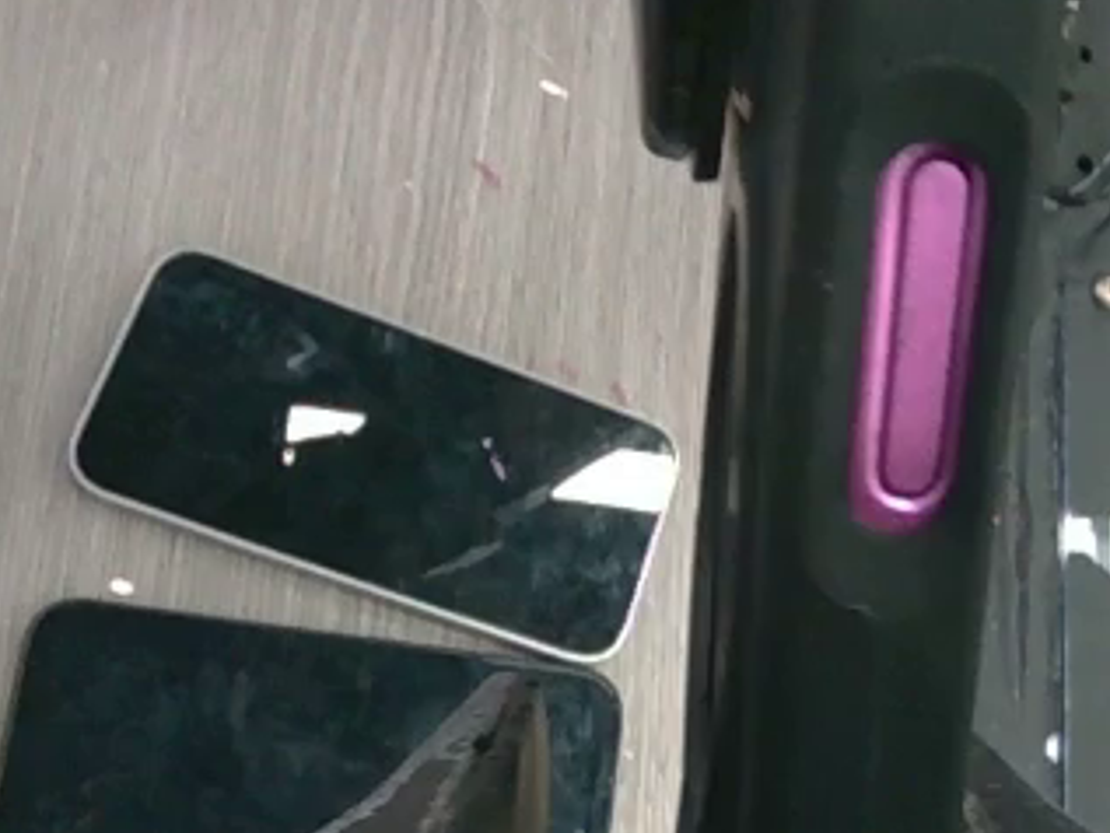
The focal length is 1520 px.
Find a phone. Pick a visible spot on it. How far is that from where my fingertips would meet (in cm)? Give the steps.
Where the fingertips would meet: pixel (716, 712), depth ≈ 14.9 cm
Phone: pixel (299, 432), depth ≈ 39.2 cm
Forward = object depth - fingertip depth = 39.2 - 14.9 = 24.3 cm
Right of the fingertips ≈ -11.3 cm
Down from the fingertips ≈ -4.2 cm
Distance = √(forward² + right² + down²) = √(24.3² + (-11.3)² + (-4.2)²) = 27.1 cm
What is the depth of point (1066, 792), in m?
0.441
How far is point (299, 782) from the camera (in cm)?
37.2
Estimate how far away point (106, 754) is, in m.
0.361
